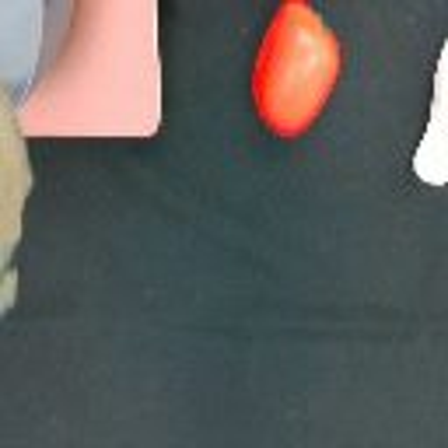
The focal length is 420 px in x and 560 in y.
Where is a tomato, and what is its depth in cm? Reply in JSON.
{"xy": [295, 68], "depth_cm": 28.0}
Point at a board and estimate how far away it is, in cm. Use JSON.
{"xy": [103, 78], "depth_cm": 27.9}
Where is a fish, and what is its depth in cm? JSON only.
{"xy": [435, 145], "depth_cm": 32.3}
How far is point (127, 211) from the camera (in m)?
0.343
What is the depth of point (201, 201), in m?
0.342
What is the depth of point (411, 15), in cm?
30.6
